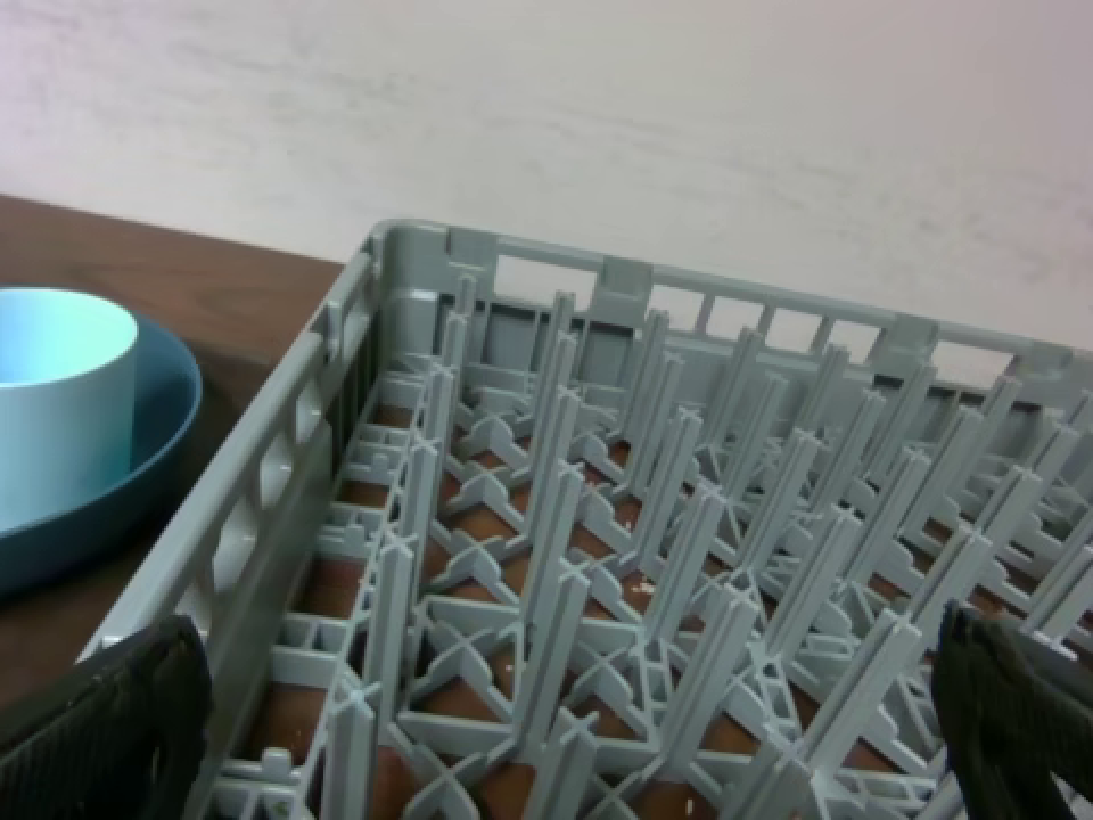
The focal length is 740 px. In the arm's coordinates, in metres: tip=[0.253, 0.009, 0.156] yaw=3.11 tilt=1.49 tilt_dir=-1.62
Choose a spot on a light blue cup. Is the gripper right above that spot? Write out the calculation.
Light blue cup: at (10, 356)
Going straight down, the gripper lands: below the image
Offset right in the image ≈ -0.206 m
Offset up in the image ≈ 0.197 m
Image right, in the arm's axes = (cos(yaw), sin(yaw)) = (cos(3.11), sin(3.11)) = (-1.000, 0.032)
Image up, in the arm's axes = (-sin(yaw), cos(yaw)) = (-0.032, -1.000)
Move = offset right × image right + offset up × image up = -0.206 × (-1.000, 0.032) + 0.197 × (-0.032, -1.000) = (0.200, -0.204) m
New position = tip + move = (0.253, 0.009) + (0.200, -0.204) = (0.453, -0.195) m
Distance to move = √(0.200² + (-0.204)²) = 0.286 m
Lined up (within 0.02 m)? 0.286 ≥ 0.02, so no
